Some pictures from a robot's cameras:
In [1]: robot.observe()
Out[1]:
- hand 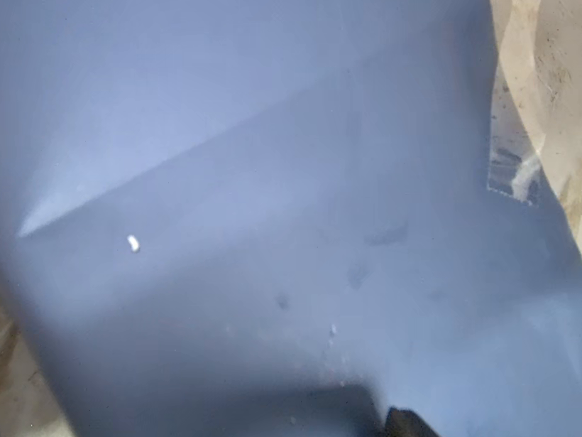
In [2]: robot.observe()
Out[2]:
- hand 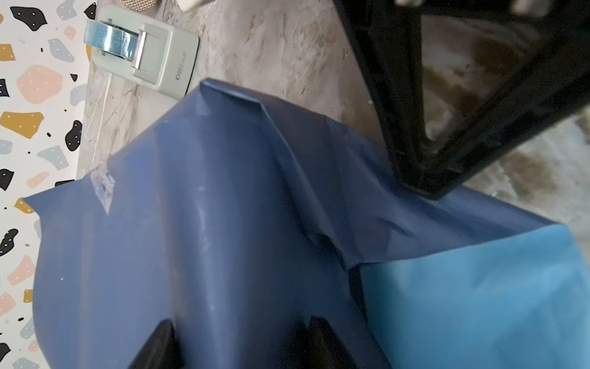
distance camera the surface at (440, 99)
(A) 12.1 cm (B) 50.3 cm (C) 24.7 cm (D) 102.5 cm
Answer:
A
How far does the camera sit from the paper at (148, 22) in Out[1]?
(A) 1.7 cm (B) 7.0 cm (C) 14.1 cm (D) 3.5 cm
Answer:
B
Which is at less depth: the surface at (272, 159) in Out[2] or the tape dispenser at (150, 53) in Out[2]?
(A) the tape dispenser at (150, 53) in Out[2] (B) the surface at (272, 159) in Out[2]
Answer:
B
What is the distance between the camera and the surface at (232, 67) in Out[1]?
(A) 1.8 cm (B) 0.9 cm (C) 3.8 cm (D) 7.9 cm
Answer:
D
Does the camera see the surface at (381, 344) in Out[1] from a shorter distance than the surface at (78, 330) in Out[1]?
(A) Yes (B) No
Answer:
B
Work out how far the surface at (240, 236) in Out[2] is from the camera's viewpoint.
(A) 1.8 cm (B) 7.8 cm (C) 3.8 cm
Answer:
B
